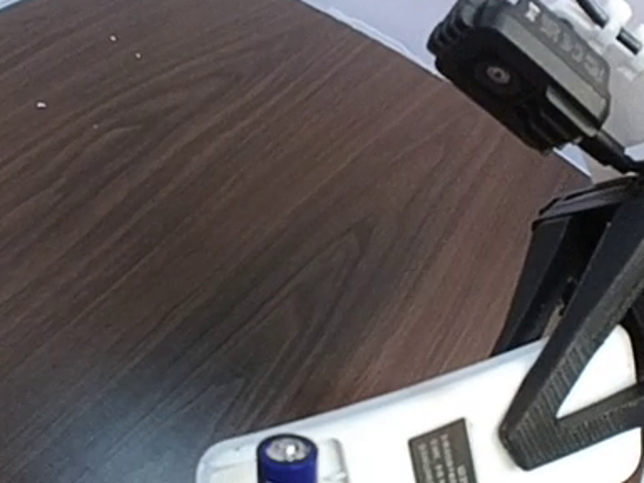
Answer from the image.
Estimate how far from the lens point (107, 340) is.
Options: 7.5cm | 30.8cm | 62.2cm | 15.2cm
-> 30.8cm
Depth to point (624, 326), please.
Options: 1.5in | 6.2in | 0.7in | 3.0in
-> 6.2in
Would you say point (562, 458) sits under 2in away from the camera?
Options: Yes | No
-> No
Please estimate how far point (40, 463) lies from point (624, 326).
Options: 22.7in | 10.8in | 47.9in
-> 10.8in
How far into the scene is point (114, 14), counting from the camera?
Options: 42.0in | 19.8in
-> 19.8in
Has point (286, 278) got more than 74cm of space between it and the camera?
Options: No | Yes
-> No
